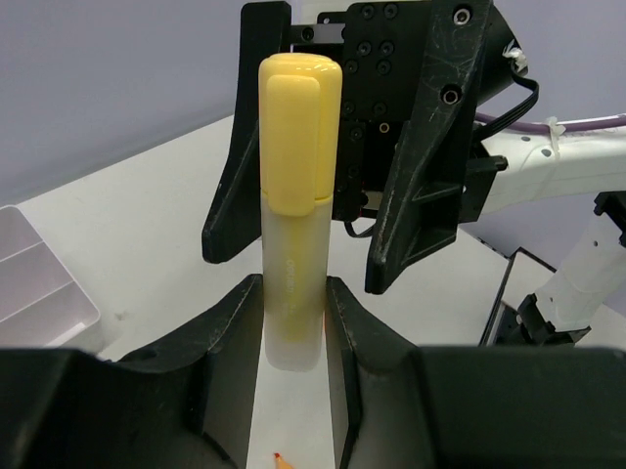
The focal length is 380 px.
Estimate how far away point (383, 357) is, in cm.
7.3
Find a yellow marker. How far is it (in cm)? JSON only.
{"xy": [298, 83], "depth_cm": 9.8}
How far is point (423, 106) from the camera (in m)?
0.14
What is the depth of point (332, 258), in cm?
68.7
